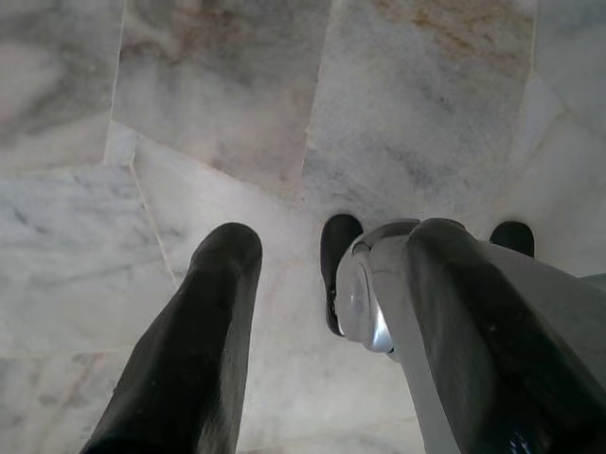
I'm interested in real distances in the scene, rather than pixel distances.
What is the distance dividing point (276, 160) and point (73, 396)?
53.7 cm

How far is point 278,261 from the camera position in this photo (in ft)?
2.020

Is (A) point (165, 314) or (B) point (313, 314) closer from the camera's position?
(A) point (165, 314)

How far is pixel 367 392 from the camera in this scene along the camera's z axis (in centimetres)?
63.6

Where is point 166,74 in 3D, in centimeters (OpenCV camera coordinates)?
(-21.6, -24.1, 58.4)

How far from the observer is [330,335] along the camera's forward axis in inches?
24.85

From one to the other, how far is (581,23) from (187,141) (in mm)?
627

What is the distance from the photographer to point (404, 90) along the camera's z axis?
0.582 m

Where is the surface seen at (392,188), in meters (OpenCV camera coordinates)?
(0.138, -0.064, 0.598)

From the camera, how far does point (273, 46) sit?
1.892ft

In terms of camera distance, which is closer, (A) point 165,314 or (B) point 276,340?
(A) point 165,314

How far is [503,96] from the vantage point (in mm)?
581

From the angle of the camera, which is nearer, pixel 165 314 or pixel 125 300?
pixel 165 314

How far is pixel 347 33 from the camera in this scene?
0.573 m

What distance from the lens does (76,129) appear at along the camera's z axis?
0.595 metres

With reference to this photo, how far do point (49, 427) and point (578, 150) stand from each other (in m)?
0.992

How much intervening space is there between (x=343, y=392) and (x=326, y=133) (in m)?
0.431

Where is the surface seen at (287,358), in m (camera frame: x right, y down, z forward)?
(-0.030, 0.219, 0.638)

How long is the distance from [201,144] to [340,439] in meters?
0.545

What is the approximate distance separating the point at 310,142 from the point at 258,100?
0.103 m

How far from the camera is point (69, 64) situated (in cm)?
58.5
